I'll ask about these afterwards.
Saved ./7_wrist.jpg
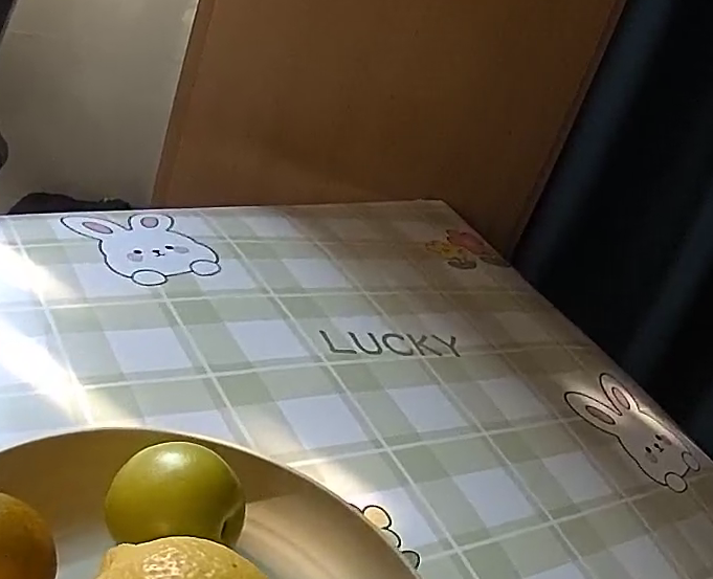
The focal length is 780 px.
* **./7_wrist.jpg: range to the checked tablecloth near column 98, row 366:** 0.33 meters
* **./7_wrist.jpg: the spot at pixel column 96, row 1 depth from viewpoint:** 1.19 meters
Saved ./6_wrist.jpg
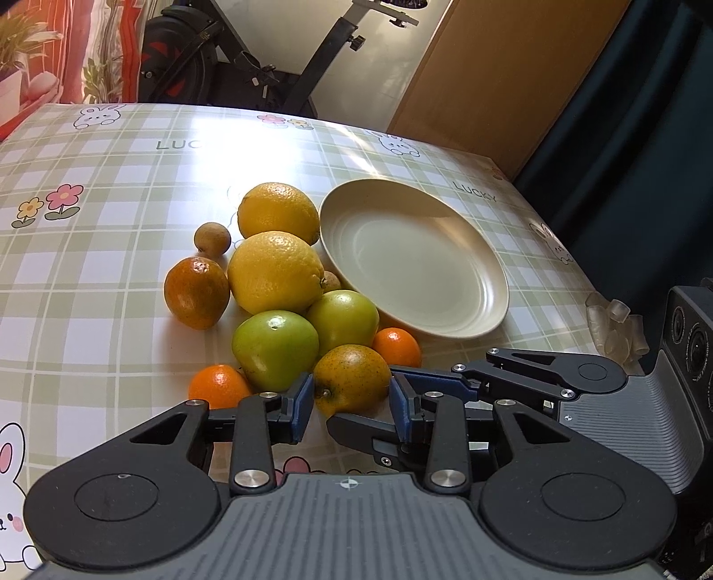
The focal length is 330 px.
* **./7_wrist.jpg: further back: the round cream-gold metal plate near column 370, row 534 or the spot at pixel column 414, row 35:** the spot at pixel column 414, row 35
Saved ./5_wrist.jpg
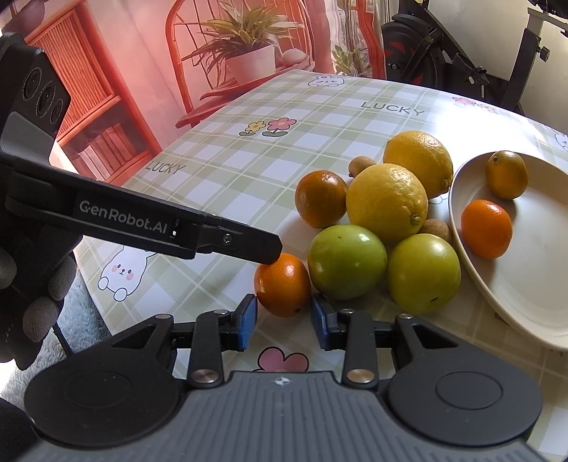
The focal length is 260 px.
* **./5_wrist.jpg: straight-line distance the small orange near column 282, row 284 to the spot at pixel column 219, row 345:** 0.07 meters
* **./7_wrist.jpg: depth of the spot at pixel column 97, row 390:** 0.32 meters
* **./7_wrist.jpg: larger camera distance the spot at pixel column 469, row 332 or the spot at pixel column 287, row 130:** the spot at pixel column 287, row 130
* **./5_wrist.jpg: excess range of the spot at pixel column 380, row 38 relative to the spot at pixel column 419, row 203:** 0.71 meters
